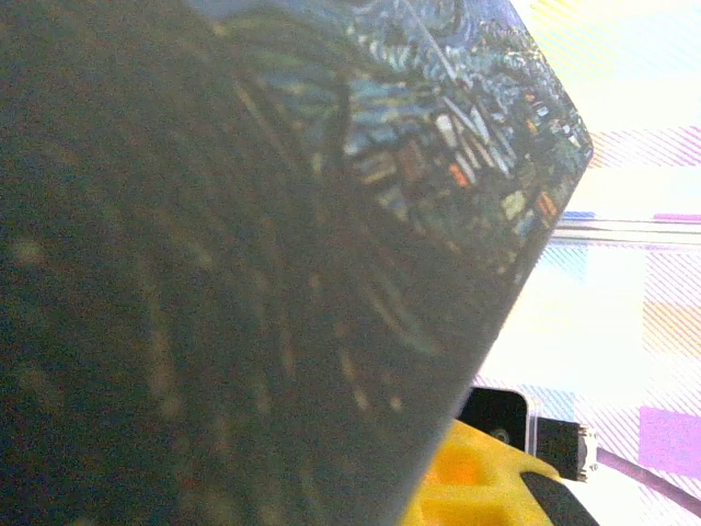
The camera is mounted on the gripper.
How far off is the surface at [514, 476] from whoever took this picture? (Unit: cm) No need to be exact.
6 cm
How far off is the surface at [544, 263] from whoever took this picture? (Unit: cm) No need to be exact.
82 cm
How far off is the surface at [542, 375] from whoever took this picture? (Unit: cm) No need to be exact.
74 cm
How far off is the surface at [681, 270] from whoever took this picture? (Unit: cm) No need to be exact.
72 cm
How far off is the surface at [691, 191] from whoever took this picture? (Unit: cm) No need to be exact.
65 cm
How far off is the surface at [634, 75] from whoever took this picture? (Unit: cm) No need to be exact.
50 cm
